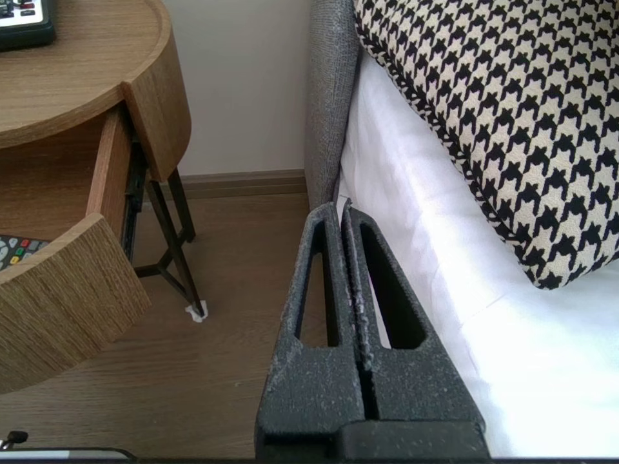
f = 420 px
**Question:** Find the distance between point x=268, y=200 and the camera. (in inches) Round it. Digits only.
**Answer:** 43

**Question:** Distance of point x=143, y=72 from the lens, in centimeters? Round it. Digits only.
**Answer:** 43

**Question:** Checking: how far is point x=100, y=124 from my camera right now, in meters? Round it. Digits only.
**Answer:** 0.47

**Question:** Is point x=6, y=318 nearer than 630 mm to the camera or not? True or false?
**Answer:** True

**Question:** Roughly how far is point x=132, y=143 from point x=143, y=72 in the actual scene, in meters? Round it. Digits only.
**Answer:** 0.09

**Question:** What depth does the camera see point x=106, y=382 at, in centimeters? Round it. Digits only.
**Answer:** 79

